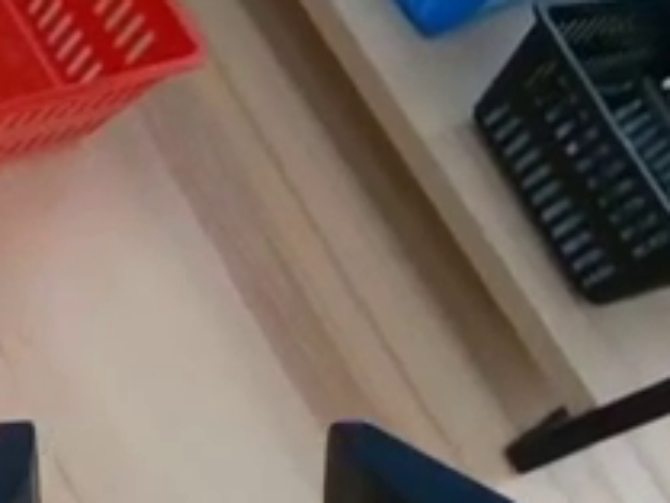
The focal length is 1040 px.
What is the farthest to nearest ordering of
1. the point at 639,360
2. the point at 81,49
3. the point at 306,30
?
the point at 306,30 > the point at 639,360 > the point at 81,49

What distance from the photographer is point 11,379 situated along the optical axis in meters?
0.296

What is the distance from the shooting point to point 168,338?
338 mm

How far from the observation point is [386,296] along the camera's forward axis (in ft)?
1.343

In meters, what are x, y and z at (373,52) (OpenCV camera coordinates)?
(0.012, -0.074, 0.406)

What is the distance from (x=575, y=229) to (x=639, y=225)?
0.080ft

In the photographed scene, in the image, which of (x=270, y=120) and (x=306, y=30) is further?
(x=306, y=30)

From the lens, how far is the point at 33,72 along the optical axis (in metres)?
0.357

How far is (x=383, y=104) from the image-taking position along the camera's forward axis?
1.326 ft

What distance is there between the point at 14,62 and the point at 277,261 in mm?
118

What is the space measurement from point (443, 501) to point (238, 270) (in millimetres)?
287

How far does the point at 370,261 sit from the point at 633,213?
9.3 centimetres

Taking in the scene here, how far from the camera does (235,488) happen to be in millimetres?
324

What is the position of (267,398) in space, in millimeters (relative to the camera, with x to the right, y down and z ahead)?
(-23, 49, 350)

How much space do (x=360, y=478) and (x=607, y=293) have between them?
1.011 feet

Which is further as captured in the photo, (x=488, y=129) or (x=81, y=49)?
(x=488, y=129)

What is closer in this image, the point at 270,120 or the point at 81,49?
the point at 81,49

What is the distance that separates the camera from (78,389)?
30.8cm

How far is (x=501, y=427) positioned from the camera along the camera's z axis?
0.411m

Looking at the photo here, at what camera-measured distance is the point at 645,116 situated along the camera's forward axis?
500 mm

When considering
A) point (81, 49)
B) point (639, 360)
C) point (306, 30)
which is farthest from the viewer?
point (306, 30)

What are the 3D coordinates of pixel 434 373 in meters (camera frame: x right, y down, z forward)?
(0.035, 0.046, 0.404)

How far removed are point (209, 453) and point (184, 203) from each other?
94 mm
